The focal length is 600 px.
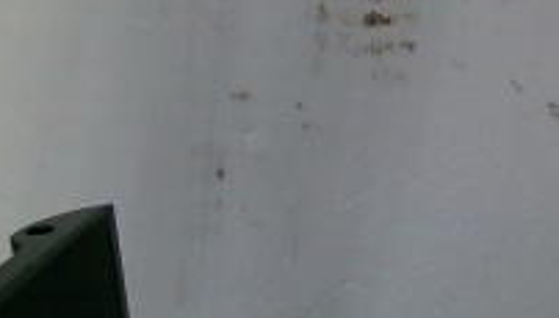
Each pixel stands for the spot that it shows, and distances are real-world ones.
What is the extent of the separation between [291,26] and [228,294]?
11.1 centimetres

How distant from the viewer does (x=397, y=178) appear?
23.9 cm

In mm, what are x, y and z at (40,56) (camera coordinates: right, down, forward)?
(-92, -39, 253)

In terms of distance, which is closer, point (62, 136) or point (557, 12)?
point (557, 12)

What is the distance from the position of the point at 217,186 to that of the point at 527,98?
0.129m

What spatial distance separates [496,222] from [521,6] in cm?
8.5

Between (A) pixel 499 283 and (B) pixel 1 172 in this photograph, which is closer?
(A) pixel 499 283

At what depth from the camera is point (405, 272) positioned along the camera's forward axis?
0.241 m

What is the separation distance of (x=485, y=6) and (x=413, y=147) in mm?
61

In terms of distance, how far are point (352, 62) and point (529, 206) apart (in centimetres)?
9.2

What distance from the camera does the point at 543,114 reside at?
230mm

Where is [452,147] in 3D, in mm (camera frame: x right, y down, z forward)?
(70, -5, 235)

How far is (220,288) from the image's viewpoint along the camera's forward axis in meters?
0.250

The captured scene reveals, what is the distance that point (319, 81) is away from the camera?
240 millimetres

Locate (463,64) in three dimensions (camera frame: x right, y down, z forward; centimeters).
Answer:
(7.3, -3.7, 23.3)

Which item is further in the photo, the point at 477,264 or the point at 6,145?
the point at 6,145

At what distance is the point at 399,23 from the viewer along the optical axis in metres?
0.235

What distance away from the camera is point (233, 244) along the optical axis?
0.248m

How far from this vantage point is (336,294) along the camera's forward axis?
0.245 meters

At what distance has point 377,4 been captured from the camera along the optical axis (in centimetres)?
23.5

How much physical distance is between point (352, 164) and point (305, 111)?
2.8cm
